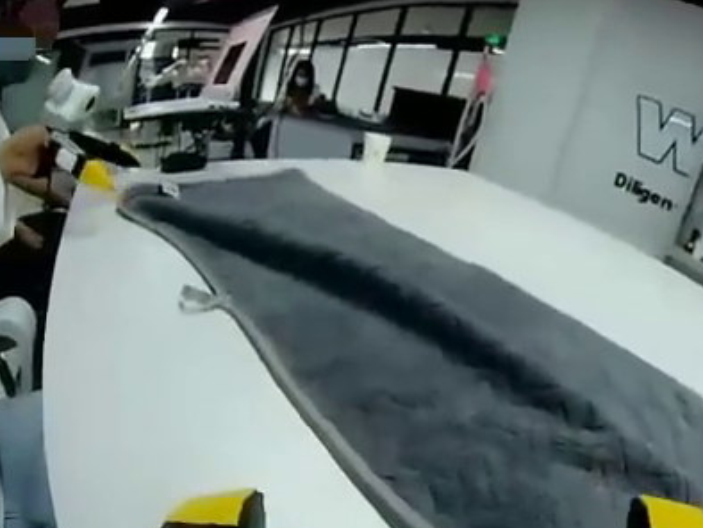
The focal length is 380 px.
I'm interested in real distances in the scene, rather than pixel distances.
What distance is there between pixel 332,430 and pixel 630,254? Answer: About 89.7 cm.
For this image, determine the depth of pixel 332,430. Answer: About 18.7 cm.
Could you check if pixel 580,241 is closer to the camera than 50 cm? (yes/no) Answer: No.
What distance separates pixel 680,282 from the camera? Answer: About 65.2 cm.
Depth order question: does pixel 477,363 come after pixel 630,254 going away from the camera? (yes/no) Answer: No.
Seen from the camera, which is farther off, pixel 620,170 or pixel 363,495? Answer: Pixel 620,170.
Measure pixel 580,241 to pixel 477,363, straight line. Answer: About 62.0 cm.
For the log: distance between pixel 620,170 and pixel 363,495? Answer: About 285.2 cm.
